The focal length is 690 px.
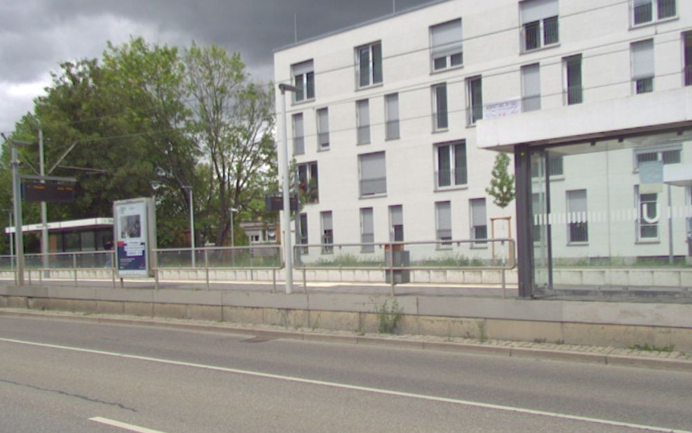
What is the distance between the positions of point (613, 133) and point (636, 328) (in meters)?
2.54

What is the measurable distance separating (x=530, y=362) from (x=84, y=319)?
39.9ft

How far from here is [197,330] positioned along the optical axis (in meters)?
14.4

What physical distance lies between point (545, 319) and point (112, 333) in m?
10.00

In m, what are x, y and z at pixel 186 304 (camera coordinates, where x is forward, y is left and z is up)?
(14.92, 3.53, -1.89)

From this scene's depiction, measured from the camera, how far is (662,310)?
9.15 m

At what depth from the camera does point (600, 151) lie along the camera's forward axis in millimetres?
9796

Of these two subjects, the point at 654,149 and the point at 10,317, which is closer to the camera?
the point at 654,149

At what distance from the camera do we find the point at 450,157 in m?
36.3

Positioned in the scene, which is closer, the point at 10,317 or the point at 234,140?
the point at 10,317

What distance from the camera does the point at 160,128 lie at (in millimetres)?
53908

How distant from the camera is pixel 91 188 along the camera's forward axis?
41.5 meters

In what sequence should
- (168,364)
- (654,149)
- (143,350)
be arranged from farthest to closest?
(143,350)
(654,149)
(168,364)

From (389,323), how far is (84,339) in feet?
23.3

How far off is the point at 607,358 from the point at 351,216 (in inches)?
1207

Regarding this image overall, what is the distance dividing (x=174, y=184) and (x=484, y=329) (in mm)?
45810

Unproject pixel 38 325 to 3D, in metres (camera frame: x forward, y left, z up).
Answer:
(17.79, 8.25, -2.84)

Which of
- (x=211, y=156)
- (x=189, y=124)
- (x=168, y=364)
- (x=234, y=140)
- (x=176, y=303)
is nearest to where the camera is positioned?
(x=168, y=364)

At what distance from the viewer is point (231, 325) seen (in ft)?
46.1

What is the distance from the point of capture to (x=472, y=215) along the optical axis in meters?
35.5

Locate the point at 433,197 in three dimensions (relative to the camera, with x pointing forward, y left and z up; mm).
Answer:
(36552, -4565, 940)

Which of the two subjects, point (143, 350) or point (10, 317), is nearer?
point (143, 350)

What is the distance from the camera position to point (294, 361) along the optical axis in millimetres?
10413
